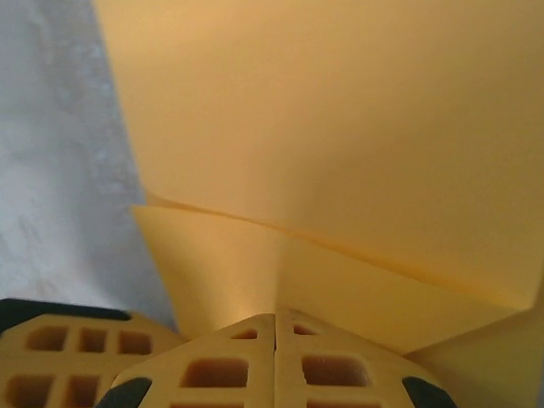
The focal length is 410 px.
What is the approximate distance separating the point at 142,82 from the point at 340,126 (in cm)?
5.8

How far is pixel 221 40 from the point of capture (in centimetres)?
7.7

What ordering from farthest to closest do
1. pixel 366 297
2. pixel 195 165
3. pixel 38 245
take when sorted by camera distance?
pixel 38 245
pixel 195 165
pixel 366 297

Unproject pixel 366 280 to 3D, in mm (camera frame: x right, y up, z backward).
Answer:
(17, -14, -75)

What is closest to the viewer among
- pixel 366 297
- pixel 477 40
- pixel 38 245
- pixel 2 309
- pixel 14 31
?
pixel 477 40

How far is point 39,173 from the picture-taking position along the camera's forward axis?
18.0 centimetres

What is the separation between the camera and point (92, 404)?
0.109 metres

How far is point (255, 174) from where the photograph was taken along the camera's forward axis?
8.5 centimetres

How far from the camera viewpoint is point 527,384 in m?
0.062

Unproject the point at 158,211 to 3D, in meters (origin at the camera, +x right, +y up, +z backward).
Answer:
(-0.033, -0.002, -0.117)

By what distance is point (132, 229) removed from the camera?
0.446 ft

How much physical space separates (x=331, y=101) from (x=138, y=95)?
0.195ft

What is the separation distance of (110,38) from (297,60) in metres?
0.061

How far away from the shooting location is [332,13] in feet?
0.197

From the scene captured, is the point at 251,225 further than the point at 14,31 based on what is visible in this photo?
No

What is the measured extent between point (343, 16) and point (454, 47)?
1.7 cm

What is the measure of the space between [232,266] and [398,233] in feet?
0.157

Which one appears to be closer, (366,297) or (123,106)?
(366,297)

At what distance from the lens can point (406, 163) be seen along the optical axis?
2.41 inches

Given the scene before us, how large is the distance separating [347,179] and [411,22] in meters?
0.027

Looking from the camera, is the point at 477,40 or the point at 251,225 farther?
the point at 251,225

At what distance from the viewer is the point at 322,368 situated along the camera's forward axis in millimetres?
74

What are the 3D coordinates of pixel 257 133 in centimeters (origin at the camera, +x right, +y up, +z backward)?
(-0.3, 1.4, -8.0)
